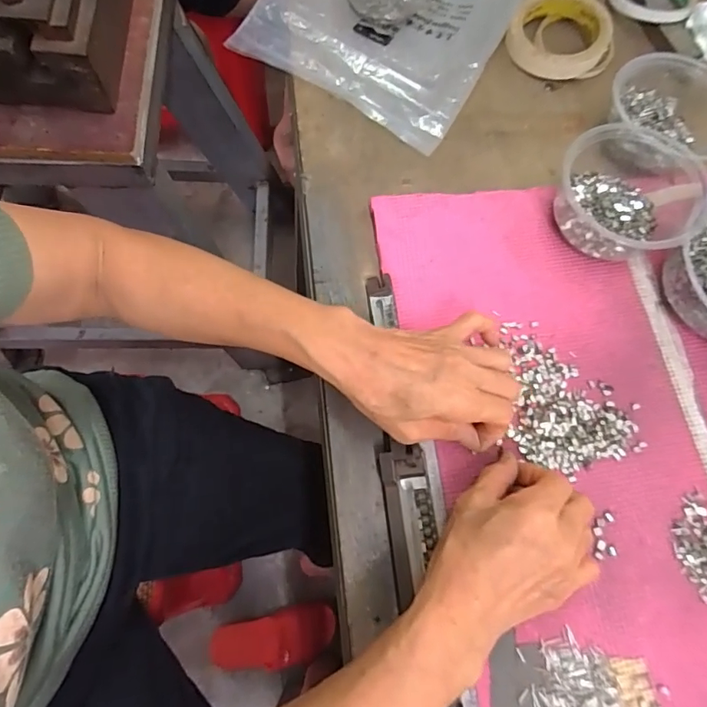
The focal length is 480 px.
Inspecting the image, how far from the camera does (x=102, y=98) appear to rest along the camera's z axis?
440 millimetres

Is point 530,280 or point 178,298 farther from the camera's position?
point 530,280

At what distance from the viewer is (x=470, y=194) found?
0.435 metres

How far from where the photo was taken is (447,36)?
18.92 inches

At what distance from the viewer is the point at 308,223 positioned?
0.425m

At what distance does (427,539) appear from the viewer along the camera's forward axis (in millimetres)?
355

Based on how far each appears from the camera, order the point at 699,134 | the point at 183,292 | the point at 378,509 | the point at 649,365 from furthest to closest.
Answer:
the point at 699,134
the point at 649,365
the point at 378,509
the point at 183,292

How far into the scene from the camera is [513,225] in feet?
1.414

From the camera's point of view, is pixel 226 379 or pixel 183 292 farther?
pixel 226 379

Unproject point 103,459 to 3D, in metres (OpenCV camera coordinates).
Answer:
(-0.225, 0.093, 0.433)

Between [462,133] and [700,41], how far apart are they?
28.6 centimetres

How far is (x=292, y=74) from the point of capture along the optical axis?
17.51 inches

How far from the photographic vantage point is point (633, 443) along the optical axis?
1.297 feet

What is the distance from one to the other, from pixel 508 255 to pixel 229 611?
87.8 centimetres

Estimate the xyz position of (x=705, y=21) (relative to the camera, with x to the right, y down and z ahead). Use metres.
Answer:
(0.362, -0.345, 0.489)

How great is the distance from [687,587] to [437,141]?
407mm

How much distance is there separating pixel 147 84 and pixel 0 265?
1.112 ft

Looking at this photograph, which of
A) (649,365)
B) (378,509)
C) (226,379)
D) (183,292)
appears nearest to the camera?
(183,292)

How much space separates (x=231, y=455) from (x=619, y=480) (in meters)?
0.388

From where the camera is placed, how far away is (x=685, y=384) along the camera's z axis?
41.5cm

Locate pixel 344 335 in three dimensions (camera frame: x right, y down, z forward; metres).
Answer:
(-0.007, -0.013, 0.323)

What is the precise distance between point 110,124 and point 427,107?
320 millimetres

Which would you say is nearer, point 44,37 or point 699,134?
point 44,37
